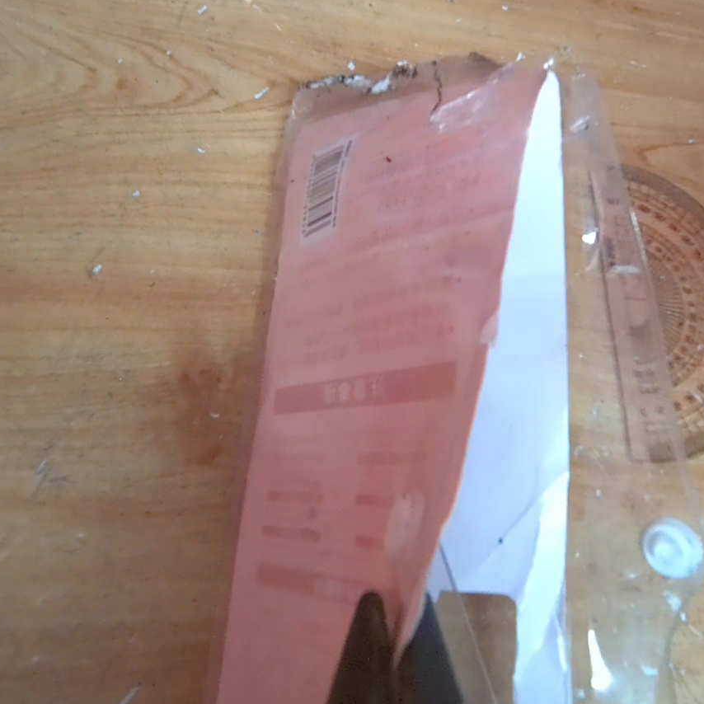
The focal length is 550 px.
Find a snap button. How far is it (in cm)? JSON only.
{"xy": [673, 551], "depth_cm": 15.9}
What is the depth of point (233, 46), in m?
0.187
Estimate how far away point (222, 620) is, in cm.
13.4
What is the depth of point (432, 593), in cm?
8.6
